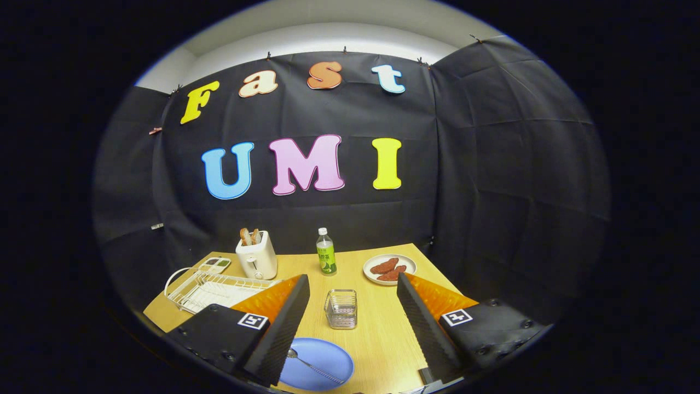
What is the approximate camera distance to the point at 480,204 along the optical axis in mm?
727

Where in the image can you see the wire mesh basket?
(341,308)

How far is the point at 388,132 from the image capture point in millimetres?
888

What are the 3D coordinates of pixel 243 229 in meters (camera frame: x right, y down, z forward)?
(-0.419, 0.140, 0.606)

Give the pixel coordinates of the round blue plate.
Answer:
(322,364)

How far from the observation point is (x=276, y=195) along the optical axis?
81.0 centimetres

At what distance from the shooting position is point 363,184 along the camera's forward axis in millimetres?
897

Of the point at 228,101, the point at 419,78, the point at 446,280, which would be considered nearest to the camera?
the point at 446,280

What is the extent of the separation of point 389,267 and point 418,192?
21.74 inches

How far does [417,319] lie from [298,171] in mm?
819

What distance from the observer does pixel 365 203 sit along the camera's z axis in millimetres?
912

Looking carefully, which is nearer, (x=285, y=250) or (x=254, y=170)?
(x=254, y=170)

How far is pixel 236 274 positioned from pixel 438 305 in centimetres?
78.1

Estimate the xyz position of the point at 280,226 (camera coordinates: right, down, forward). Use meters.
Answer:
(-0.347, 0.166, 0.836)

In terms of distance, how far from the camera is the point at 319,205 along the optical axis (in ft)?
2.83

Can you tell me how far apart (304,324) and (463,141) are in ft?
3.71

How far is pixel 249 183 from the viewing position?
0.77 m

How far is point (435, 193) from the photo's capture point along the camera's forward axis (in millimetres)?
1008

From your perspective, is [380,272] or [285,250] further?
[285,250]
